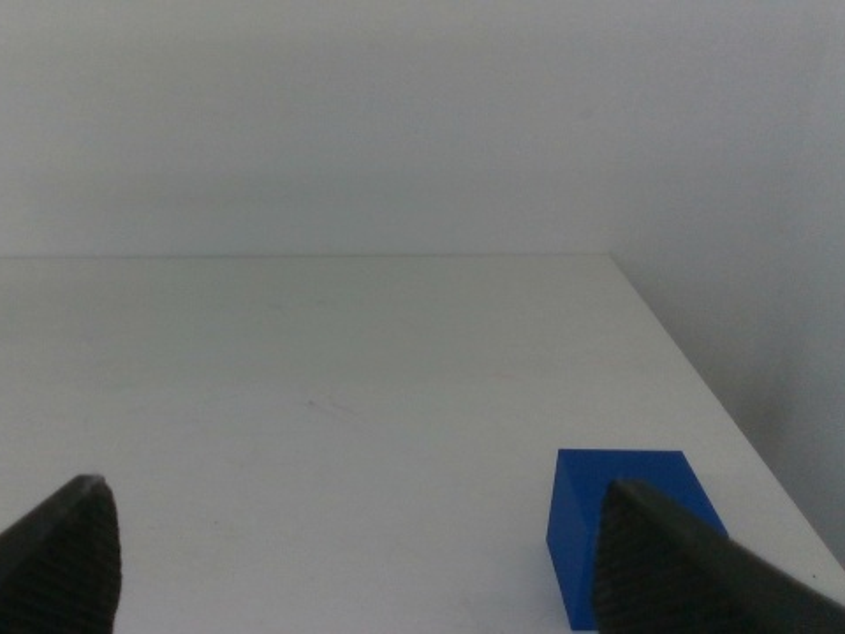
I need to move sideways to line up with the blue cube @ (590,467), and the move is 101 millimetres right.
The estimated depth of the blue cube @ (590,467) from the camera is 318 millimetres.
